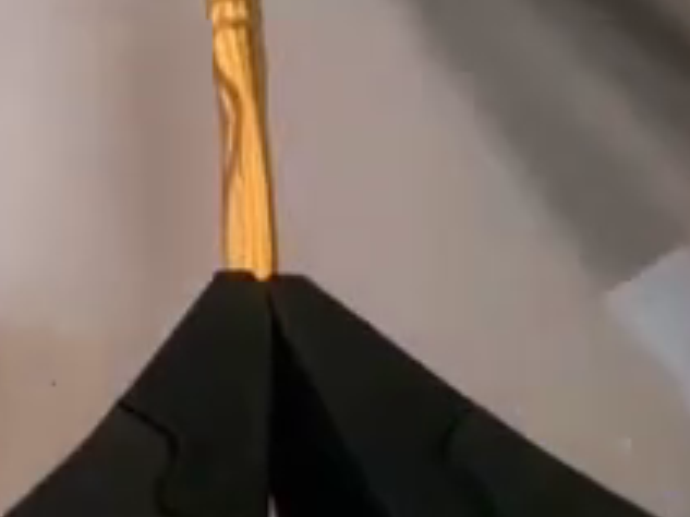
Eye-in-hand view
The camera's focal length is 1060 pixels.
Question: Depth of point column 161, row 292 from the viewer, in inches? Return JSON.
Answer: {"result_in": 10.1}

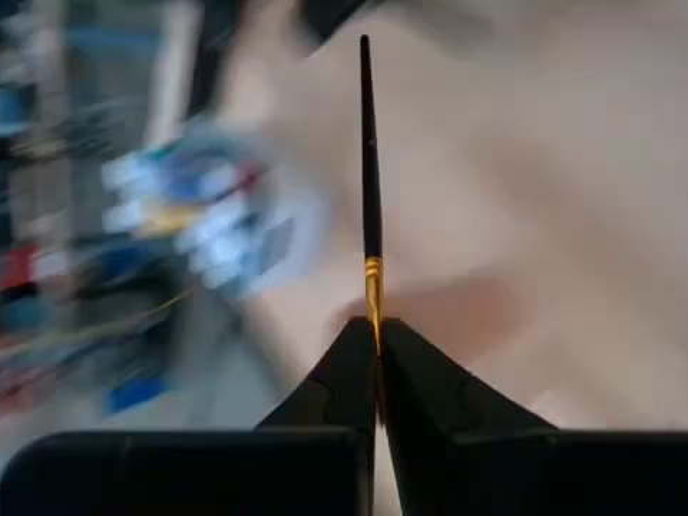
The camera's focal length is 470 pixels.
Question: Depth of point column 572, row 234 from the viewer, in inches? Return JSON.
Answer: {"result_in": 12.3}

